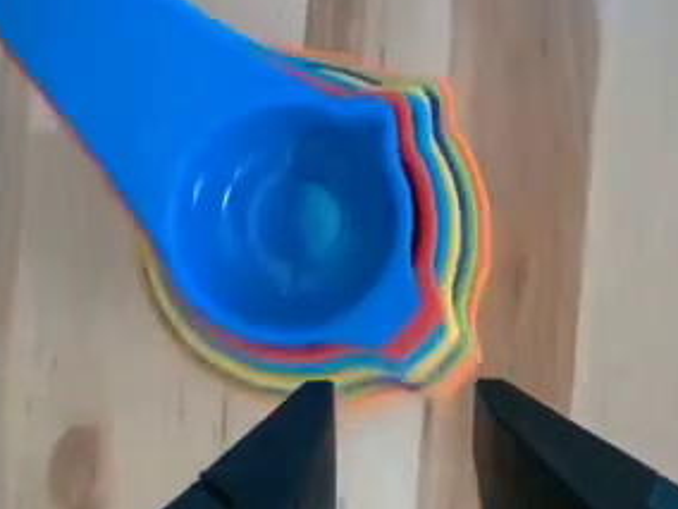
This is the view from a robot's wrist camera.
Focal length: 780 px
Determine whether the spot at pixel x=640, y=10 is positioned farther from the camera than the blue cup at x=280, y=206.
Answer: yes
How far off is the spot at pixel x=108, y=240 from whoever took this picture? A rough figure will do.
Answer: The spot at pixel x=108, y=240 is at a depth of 0.25 m.
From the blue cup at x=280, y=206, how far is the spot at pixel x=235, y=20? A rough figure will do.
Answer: Taking depth into account, the blue cup at x=280, y=206 and the spot at pixel x=235, y=20 are 0.09 m apart.
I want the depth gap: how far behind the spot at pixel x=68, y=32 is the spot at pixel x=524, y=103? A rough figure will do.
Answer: Along the optical axis, the spot at pixel x=524, y=103 is offset behind the spot at pixel x=68, y=32 by 0.05 m.
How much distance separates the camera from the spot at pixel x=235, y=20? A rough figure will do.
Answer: Seen from the camera, the spot at pixel x=235, y=20 lies at a depth of 0.24 m.
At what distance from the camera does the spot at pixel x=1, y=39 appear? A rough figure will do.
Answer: The depth of the spot at pixel x=1, y=39 is 0.18 m.
